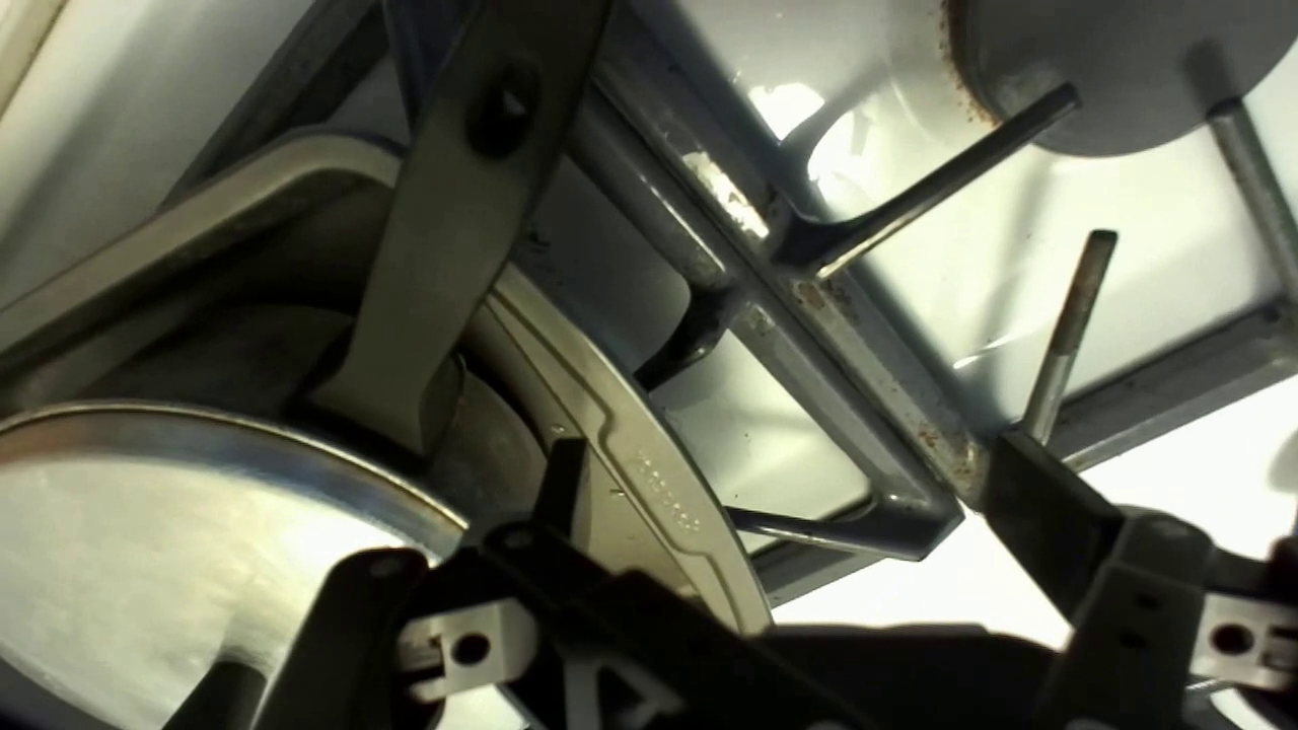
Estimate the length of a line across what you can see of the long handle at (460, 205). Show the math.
Real size ≈ 2.2 cm
Edges: (399, 181), (521, 230)
Apparent size = √((521 - 399)² + (230 - 181)²) = 131 px
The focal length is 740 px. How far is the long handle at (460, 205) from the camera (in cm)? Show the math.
Depth = focal length · real size / apparent size = 740 · 2.2 / 131 = 12.4 cm
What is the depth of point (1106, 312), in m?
0.24
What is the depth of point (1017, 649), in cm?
9.2
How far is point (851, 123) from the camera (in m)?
0.22
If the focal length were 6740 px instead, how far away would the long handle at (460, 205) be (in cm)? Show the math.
Depth = focal length · real size / apparent size = 6740 · 2.2 / 131 = 113.2 cm
